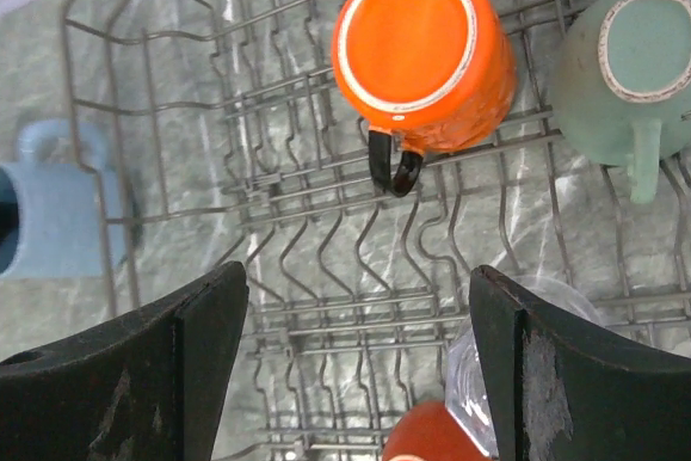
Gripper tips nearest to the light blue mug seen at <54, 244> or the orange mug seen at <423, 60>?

orange mug

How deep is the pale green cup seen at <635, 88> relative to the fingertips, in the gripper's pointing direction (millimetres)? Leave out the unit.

95

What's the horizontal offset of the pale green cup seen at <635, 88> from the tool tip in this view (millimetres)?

right by 119

